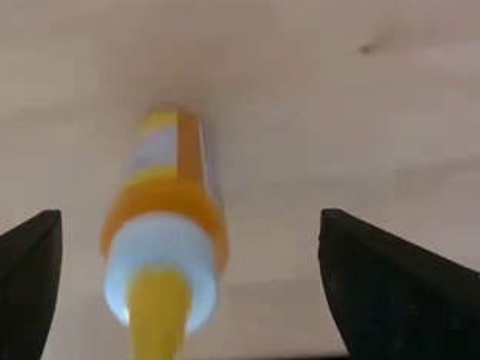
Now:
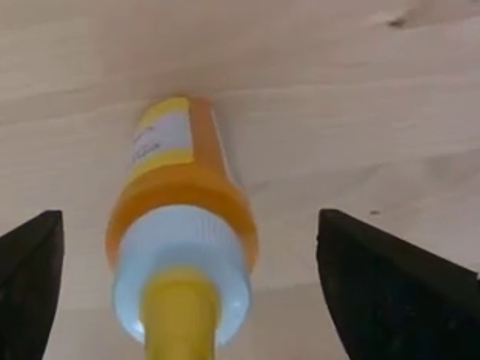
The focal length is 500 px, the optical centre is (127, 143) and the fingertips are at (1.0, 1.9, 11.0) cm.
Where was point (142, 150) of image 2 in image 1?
[134, 160]
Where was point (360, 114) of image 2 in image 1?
[333, 128]
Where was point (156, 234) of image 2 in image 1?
[141, 237]
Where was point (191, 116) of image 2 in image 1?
[179, 131]
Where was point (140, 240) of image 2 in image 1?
[128, 241]
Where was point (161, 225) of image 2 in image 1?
[146, 229]
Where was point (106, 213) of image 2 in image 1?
[103, 211]
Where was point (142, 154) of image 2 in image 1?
[133, 164]
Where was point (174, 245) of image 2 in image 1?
[156, 247]
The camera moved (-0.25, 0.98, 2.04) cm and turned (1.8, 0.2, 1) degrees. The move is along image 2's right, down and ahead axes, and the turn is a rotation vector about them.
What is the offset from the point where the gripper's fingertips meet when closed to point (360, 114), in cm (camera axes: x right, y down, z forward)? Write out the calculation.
In image 1: (333, 128)
Lens distortion: small
Corrected for the turn = (333, 128) rotated by (-1.8, -0.2, -1) degrees = (331, 140)
Parallax in x = 331 - 360 = -29 px
Pixels from centre = 331 - 127 = 204 px
Depth = (focal length * move right - pixels from centre * move ahead) / parallax = (500 * (-0.25) - 204 * 2.04) / (-29) = (-125 - 416.16) / (-29) = -541.16 / (-29) = 18.7 cm
Right of the camera = (x - centre x) * depth / focal length = (360 - 127) * 18.7 / 500 = 8.7 cm
Down from the camera = (y - centre y) * depth / focal length = (114 - 143) * 18.7 / 500 = -1.1 cm
Offset = (right, down, depth) - fingertips = (8.7, -1.1, 18.7) - (1.0, 1.9, 11.0) = (7.7, -3.0, 7.7) cm
Would the fingertips close on that exact spot? no
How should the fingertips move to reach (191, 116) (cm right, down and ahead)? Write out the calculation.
In image 1: (179, 131)
Lens distortion: small
Corrected for the turn = (179, 131) rotated by (-1.8, -0.2, -1) degrees = (177, 146)
Parallax in y = 146 - 116 = 30 px
Pixels from centre = 146 - 143 = 3 px
Depth = (focal length * move down - pixels from centre * move ahead) / parallax = (500 * 0.98 - 3 * 2.04) / 30 = (490 - 6.12) / 30 = 483.88 / 30 = 16.1 cm
Right of the camera = (x - centre x) * depth / focal length = (191 - 127) * 16.1 / 500 = 2.1 cm
Down from the camera = (y - centre y) * depth / focal length = (116 - 143) * 16.1 / 500 = -0.9 cm
Offset = (right, down, depth) - fingertips = (2.1, -0.9, 16.1) - (1.0, 1.9, 11.0) = (1.1, -2.8, 5.1) cm
Would the fingertips close on that exact spot? no
